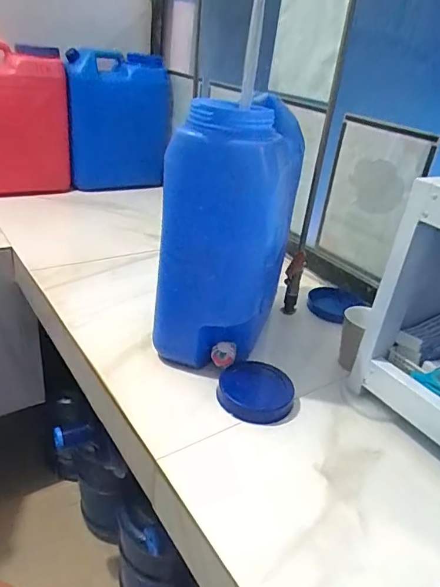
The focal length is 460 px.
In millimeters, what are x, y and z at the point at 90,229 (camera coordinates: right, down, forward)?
(-401, -200, 1430)

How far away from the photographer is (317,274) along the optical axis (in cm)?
109.1

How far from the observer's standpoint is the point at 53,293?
0.95 metres

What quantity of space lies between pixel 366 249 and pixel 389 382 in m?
0.39

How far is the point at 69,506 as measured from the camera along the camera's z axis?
1.55 meters

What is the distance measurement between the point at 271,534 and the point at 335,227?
2.352ft

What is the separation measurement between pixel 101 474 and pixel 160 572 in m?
0.33

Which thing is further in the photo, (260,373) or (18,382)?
(18,382)

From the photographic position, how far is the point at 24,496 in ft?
5.02

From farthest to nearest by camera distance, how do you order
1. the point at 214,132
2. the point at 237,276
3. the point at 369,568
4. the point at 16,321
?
the point at 16,321, the point at 237,276, the point at 214,132, the point at 369,568

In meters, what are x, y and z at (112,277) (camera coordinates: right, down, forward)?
(-0.240, -0.035, 1.030)

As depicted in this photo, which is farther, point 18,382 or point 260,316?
point 18,382

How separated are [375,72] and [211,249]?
0.68 metres

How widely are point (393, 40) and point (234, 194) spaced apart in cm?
66.4

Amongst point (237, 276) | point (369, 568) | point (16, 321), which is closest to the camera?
point (369, 568)

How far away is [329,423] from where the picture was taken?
70.9 centimetres

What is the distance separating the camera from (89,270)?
1.03 m

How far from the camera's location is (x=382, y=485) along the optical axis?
0.61m

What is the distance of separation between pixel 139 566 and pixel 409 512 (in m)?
0.78

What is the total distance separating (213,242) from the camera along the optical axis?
652 mm

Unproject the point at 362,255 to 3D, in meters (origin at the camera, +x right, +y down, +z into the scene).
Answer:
(0.317, -0.084, 1.026)

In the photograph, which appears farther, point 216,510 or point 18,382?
point 18,382

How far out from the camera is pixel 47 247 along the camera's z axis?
1420 mm
